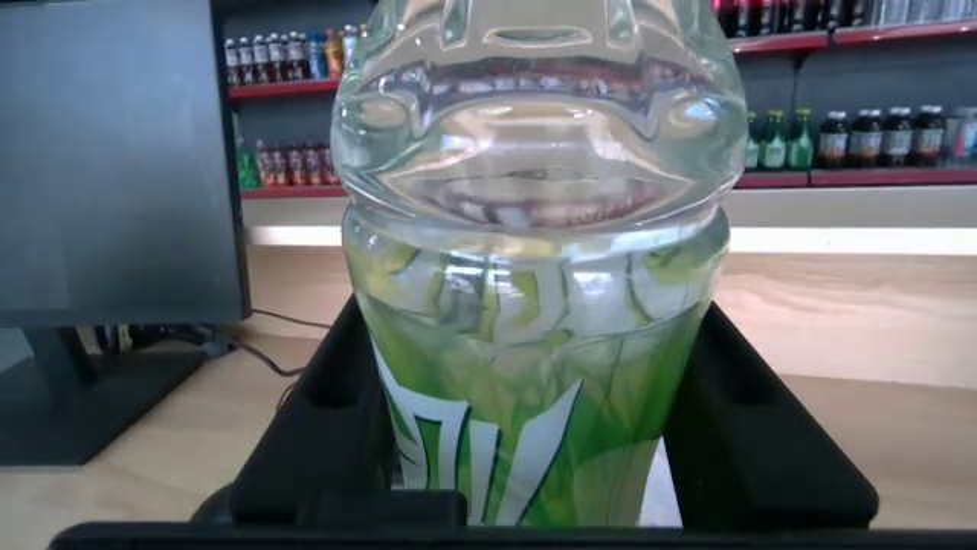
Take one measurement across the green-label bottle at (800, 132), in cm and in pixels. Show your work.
Real size ≈ 19.6 cm
Opposite edges: (800, 109), (800, 170)
Size in pixels = 170 − 109 = 61 px
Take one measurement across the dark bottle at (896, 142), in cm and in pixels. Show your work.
Real size ≈ 17.4 cm
Opposite edges: (895, 166), (898, 108)
Size in pixels = √((898 − 895)² + (166 − 108)²) = 58 px
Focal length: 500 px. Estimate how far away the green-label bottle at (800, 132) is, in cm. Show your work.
Depth = focal length × real size ÷ size in pixels = 500 × 19.6 ÷ 61 = 160.7 cm
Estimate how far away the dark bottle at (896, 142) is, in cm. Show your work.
Depth = focal length × real size ÷ size in pixels = 500 × 17.4 ÷ 58 = 150.0 cm
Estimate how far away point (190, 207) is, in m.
0.413
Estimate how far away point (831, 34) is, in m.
1.472
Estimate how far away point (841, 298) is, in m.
0.427
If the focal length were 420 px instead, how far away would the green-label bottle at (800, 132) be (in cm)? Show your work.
Depth = focal length × real size ÷ size in pixels = 420 × 19.6 ÷ 61 = 135.0 cm
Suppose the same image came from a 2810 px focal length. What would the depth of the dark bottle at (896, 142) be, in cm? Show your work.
Depth = focal length × real size ÷ size in pixels = 2810 × 17.4 ÷ 58 = 843.0 cm
